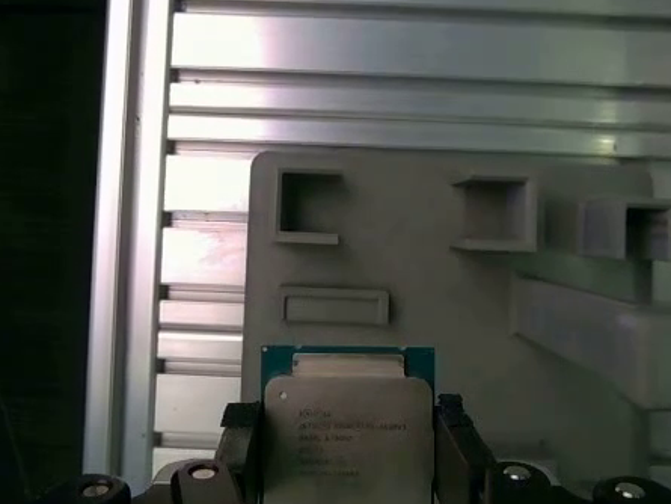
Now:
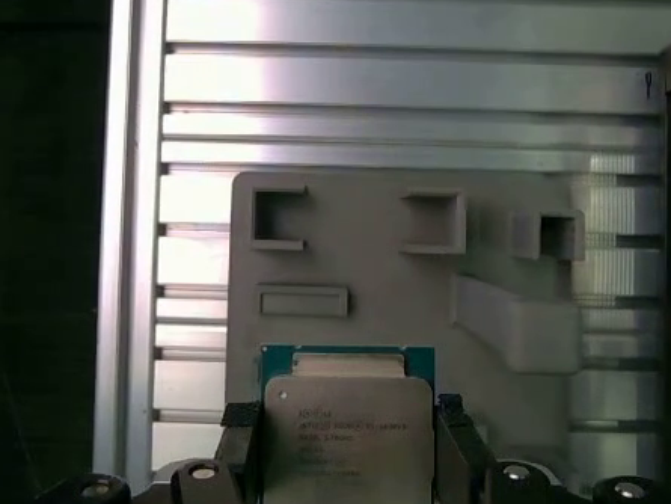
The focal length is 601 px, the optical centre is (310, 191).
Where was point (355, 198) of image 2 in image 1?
[396, 184]
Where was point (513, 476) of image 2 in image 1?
on the gripper
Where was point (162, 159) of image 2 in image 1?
[168, 135]
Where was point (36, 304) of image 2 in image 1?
[30, 302]
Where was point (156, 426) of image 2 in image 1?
[157, 452]
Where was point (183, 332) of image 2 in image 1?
[190, 341]
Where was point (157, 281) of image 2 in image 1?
[161, 280]
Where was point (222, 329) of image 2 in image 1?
[237, 338]
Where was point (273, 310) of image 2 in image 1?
[299, 316]
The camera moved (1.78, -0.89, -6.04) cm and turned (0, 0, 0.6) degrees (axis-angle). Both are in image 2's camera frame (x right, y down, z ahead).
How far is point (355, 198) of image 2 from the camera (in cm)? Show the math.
Same point in image 1: (396, 184)
Lens distortion: small
Corrected for the turn = (396, 184) rotated by (0, 0, -0.6) degrees = (396, 183)
Disparity in x = 396 - 355 = 41 px
Pixels from centre = 396 - 310 = 86 px
Depth = (focal length * move right - pixels from centre * move ahead) / disparity = (601 * 1.78 - 86 * (-6.04)) / 41 = (1069.78 - (-519.44)) / 41 = 1589.22 / 41 = 38.8 cm
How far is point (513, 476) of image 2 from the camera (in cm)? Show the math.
Same point in image 1: it moves with the camera, so can't triangulate
Estimated depth ~ 10.9 cm
